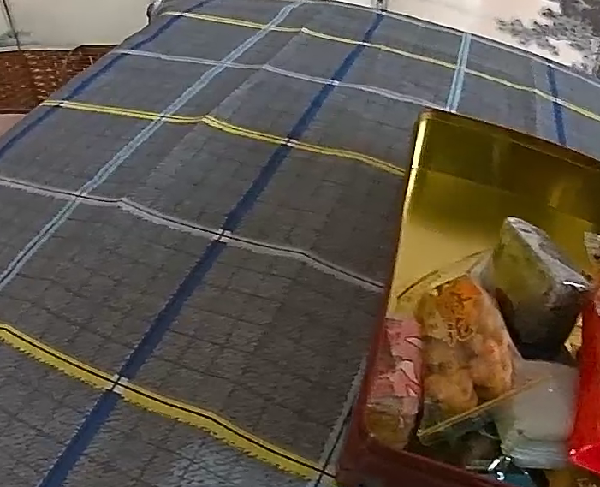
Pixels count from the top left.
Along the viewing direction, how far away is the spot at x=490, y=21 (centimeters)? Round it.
Roughly 98 centimeters
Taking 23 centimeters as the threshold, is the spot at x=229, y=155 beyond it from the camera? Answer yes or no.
Yes
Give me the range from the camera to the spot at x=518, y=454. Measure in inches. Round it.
Roughly 7 inches
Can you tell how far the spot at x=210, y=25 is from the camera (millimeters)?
Roughly 543 millimeters
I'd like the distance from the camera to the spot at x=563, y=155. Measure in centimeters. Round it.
Roughly 32 centimeters
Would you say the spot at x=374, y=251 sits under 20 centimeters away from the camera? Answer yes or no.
No
